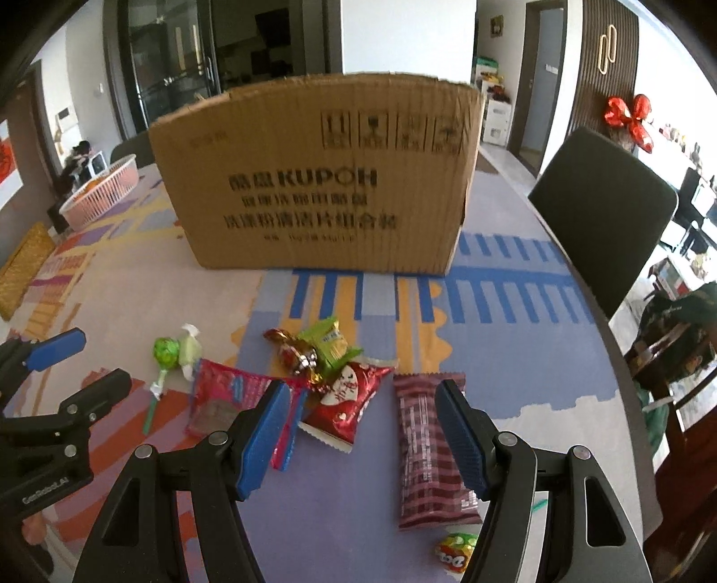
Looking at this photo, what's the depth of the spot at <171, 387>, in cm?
16.5 cm

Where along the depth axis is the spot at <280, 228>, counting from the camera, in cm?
19.5 cm

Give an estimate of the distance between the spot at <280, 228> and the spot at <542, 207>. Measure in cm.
71.7 cm

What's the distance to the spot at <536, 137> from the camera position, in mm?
2285 mm

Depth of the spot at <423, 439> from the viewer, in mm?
141 mm

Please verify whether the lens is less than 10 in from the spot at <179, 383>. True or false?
True

